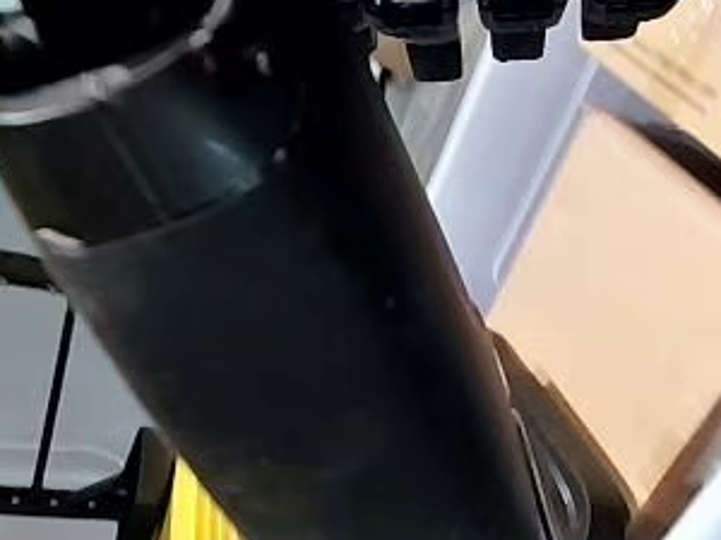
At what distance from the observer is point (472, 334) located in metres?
0.081

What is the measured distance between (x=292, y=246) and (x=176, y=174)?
0.011 metres

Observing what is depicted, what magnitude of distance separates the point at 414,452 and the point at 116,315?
0.108 feet

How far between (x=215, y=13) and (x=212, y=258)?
0.75 inches

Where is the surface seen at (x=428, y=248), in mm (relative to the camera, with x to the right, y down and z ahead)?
(7, -2, 73)

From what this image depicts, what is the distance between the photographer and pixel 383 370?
0.071 metres

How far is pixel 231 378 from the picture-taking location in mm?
68

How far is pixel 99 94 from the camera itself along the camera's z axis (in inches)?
2.09

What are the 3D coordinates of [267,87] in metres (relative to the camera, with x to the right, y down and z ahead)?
(-0.007, -0.014, 0.056)

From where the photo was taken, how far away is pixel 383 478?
0.253ft

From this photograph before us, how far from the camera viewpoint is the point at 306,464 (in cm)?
7.5

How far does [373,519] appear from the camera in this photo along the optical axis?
8.0 cm

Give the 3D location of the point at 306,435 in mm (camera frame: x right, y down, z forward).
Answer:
(-5, 16, 73)

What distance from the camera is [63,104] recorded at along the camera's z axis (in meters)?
0.054

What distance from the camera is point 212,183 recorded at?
5.7 cm
